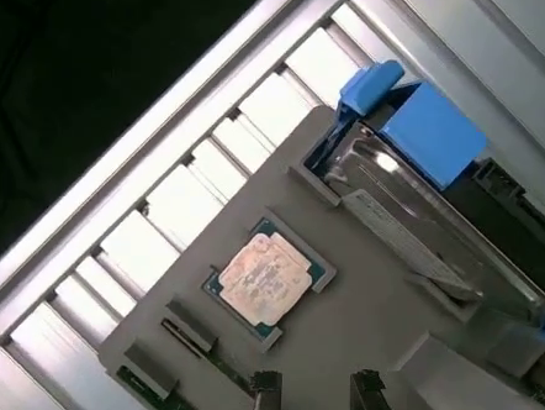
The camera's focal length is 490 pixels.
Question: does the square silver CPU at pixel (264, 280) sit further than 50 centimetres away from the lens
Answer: No.

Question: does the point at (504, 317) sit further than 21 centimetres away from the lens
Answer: Yes.

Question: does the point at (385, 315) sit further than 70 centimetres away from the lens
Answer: No.

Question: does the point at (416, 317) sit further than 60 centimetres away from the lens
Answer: No.

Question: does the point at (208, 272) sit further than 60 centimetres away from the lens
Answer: No.

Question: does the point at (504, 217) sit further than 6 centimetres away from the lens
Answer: Yes.

